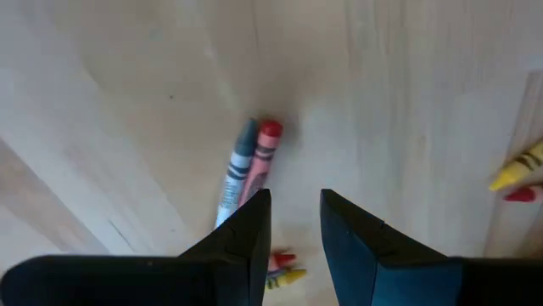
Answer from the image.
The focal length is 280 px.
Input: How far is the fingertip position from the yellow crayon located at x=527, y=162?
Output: About 12.5 centimeters straight-line.
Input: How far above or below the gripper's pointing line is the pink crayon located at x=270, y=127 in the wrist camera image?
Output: The pink crayon located at x=270, y=127 is 2.9 centimeters up.
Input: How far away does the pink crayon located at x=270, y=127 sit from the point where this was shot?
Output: That's 10.6 centimeters.
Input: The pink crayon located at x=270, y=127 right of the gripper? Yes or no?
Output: No
